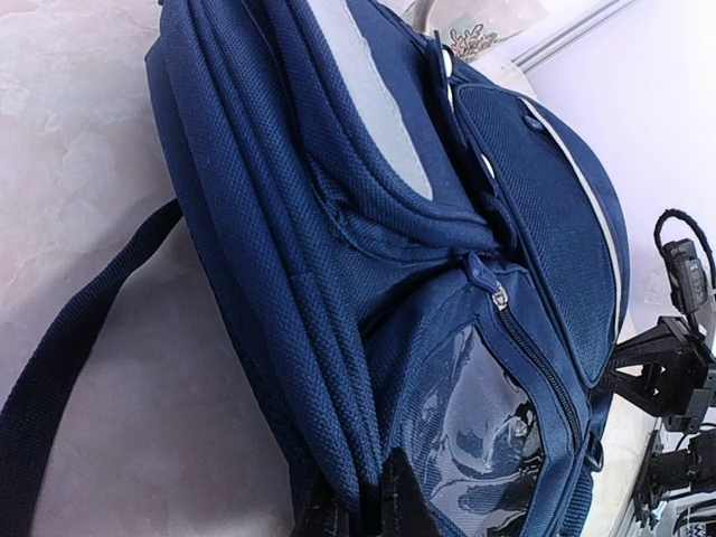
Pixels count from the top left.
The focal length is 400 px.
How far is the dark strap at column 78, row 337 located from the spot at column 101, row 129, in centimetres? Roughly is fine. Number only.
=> 9
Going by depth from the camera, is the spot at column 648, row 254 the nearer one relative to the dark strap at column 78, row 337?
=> No
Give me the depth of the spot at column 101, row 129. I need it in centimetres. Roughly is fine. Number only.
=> 14
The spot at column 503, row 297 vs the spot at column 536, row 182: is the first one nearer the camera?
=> Yes
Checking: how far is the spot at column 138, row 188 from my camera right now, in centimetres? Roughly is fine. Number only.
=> 15
